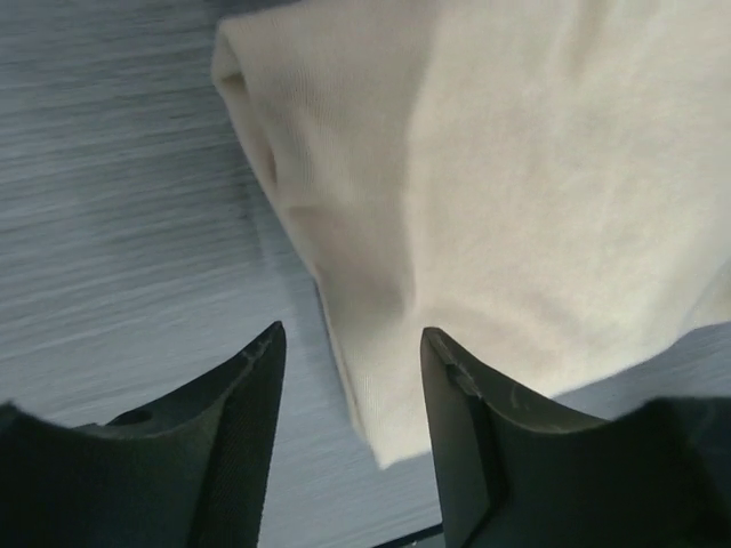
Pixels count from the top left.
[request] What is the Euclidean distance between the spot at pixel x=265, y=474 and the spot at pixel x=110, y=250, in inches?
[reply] 3.6 inches
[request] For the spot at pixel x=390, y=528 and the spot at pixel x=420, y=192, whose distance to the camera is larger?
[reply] the spot at pixel x=390, y=528
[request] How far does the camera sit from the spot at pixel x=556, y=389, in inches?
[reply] 8.5 inches
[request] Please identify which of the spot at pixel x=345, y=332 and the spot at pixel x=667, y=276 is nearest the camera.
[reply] the spot at pixel x=345, y=332
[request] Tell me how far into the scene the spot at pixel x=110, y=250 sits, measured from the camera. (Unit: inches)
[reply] 5.9 inches
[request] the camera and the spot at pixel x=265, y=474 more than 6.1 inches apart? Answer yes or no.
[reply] no
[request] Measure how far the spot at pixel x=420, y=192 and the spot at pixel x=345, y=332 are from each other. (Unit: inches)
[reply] 2.2 inches
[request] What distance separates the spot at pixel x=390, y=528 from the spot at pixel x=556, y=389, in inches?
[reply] 7.7 inches
